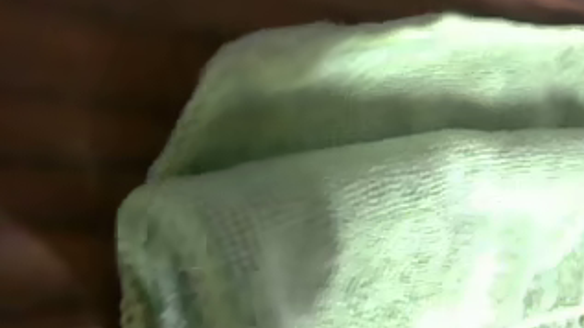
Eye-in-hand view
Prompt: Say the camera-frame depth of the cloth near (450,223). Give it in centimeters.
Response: Roughly 13.4 centimeters from the viewpoint.

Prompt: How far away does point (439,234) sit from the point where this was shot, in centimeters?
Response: Estimated at 13.3 centimeters.

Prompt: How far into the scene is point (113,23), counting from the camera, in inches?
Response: I'd estimate 3.6 inches.

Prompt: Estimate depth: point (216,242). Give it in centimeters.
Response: Roughly 9.2 centimeters.

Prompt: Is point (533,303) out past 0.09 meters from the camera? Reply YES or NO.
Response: YES

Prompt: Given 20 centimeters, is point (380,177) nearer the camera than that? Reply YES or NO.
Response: YES

